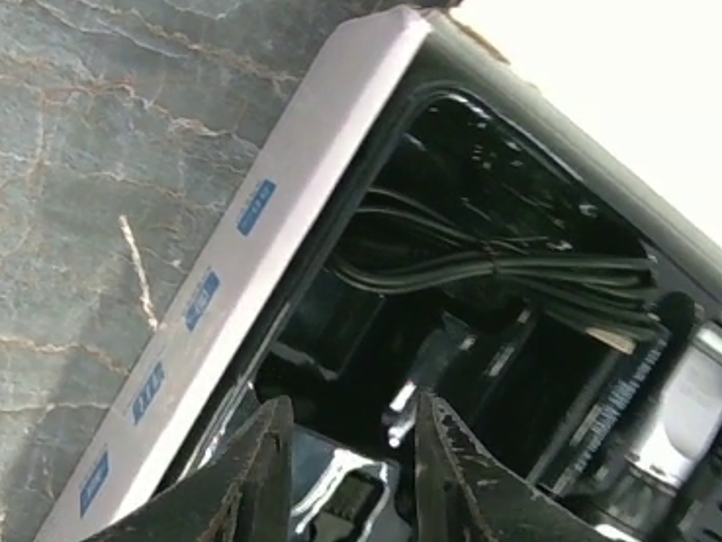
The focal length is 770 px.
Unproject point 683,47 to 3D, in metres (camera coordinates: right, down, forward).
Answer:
(0.087, -0.060, 0.210)

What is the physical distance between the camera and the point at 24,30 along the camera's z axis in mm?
204

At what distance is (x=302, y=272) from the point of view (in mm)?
190

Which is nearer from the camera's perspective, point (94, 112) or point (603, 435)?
point (94, 112)

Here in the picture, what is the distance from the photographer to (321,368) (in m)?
0.24

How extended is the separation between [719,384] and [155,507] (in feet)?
0.79

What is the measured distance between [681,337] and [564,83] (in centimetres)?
10.2

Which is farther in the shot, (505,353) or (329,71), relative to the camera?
(505,353)

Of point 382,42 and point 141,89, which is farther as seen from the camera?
point 141,89

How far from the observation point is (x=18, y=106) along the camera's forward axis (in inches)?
8.18

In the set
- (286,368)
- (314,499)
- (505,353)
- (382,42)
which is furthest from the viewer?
(505,353)

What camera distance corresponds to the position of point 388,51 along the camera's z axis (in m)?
0.18

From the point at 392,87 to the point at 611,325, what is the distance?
10.7 centimetres

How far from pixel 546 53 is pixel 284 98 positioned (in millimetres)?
80

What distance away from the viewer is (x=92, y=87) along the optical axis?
213mm

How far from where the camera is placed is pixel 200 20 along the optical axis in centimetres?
22.0

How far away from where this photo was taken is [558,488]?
0.25m

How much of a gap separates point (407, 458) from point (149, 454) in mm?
79

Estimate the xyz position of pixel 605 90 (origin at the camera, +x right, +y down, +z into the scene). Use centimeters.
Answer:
(6.4, -4.7, 20.3)

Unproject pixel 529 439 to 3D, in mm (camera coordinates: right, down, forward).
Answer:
(54, 54, 244)

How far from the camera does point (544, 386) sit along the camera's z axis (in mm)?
250

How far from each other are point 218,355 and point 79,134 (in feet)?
0.26

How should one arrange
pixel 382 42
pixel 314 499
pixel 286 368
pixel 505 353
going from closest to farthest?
pixel 382 42 → pixel 314 499 → pixel 286 368 → pixel 505 353
